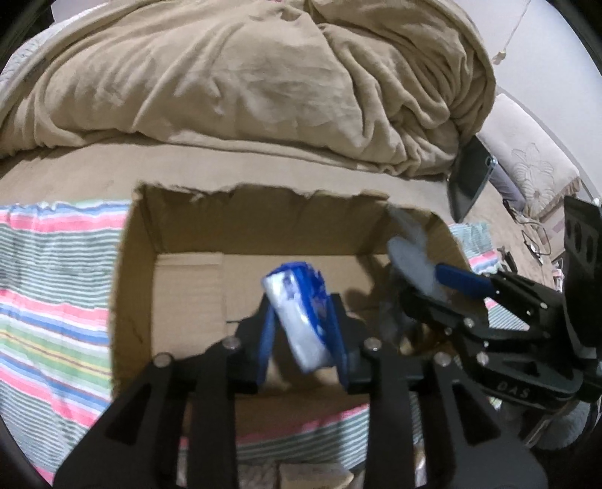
[INFO] dist the open cardboard box at pixel [139, 263] to the rumpled beige blanket at pixel [245, 75] (inches): 10.0
[INFO] dist the point at [278, 142] to the dark tablet at pixel [468, 177] (inches): 16.7
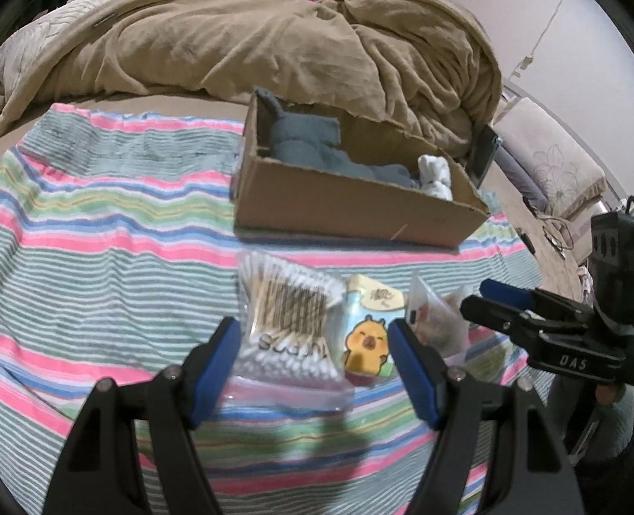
[INFO] dist the cardboard box at pixel [355, 206] to the rumpled tan duvet at pixel [252, 52] (inches): 13.2
[INFO] dist the point at [526, 274] to the yellow cartoon animal at pixel [370, 326] (inches): 15.3
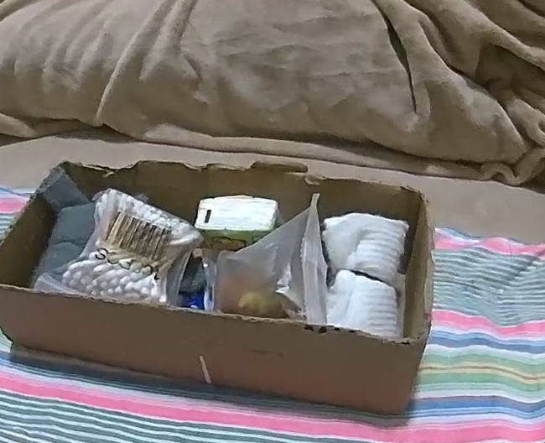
[INFO] dist the big heaped tan blanket at pixel [299, 17] to the small green-and-white packet at pixel [237, 217] (inches): 10.8
[INFO] dist the point at [279, 381] to the cardboard box at pixel [215, 342] (inches): 1.7
